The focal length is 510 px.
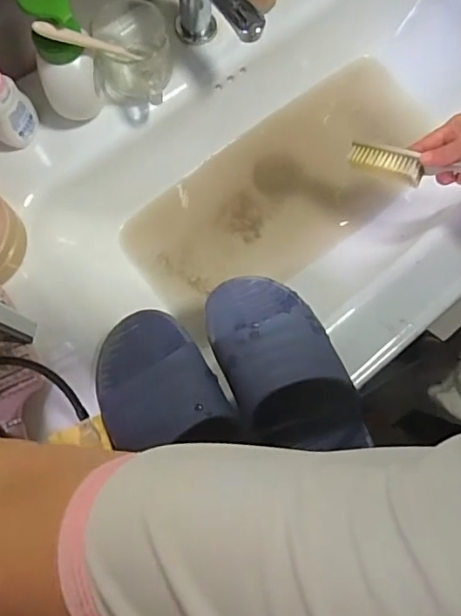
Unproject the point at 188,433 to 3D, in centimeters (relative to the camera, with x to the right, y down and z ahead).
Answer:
(-3.3, 9.4, 41.3)

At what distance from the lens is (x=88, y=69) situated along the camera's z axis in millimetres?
508

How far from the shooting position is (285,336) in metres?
0.47

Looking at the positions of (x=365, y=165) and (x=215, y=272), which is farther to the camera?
(x=215, y=272)

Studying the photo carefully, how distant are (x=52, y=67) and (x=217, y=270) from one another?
299 millimetres

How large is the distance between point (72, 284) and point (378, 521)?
492mm

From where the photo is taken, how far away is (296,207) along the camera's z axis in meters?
0.68

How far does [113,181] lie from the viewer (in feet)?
2.06

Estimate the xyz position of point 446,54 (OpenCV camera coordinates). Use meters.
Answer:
(0.292, -0.347, 0.653)

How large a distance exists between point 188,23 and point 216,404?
1.504 feet

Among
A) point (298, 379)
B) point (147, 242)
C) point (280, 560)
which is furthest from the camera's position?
point (147, 242)

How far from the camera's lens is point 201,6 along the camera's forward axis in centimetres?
58.0

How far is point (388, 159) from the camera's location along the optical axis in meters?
0.55

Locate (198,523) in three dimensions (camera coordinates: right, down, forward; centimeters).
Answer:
(-0.9, 6.2, 15.8)

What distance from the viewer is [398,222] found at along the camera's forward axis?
0.63 meters

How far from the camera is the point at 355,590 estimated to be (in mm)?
123

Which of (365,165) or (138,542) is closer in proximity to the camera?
(138,542)

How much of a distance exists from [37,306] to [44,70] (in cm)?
23.9

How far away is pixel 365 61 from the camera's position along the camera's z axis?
70.0cm

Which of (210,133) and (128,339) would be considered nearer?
(128,339)

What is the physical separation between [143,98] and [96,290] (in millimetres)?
229

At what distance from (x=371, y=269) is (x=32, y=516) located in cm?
46.3

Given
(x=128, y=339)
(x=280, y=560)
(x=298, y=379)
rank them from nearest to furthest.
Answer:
(x=280, y=560), (x=298, y=379), (x=128, y=339)
